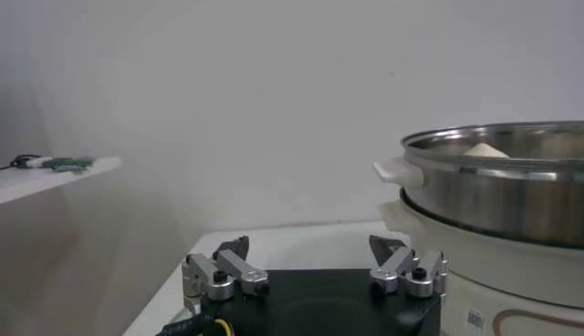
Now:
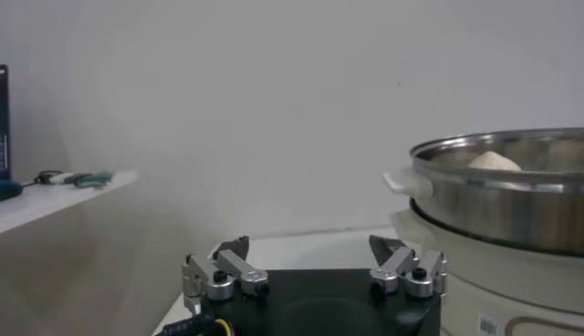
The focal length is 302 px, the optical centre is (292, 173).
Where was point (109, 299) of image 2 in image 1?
[91, 288]
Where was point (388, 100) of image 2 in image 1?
[381, 91]
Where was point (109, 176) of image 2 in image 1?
[91, 161]
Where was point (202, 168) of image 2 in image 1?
[189, 156]
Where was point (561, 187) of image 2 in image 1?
[554, 175]
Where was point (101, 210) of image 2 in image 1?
[84, 197]
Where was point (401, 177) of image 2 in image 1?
[391, 166]
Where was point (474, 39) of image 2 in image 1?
[470, 31]
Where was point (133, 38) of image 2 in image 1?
[119, 18]
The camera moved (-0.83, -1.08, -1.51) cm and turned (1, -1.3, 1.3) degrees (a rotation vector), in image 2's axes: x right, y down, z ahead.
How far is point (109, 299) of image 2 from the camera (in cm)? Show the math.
Match in image 1: (91, 288)
Lens distortion: small
With the camera's turn undone = (91, 288) rotated by (-1, 1.3, -1.3) degrees = (102, 297)
Disparity in x = 102 - 109 = -7 px, too small to triangulate
Depth ≈ 83.9 cm
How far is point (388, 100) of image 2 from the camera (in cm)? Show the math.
Match in image 1: (381, 91)
Lens distortion: small
With the camera's turn undone = (381, 91) rotated by (-1, 1.3, -1.3) degrees = (386, 94)
Disparity in y = 94 - 100 = -6 px, too small to triangulate
Depth ≈ 66.8 cm
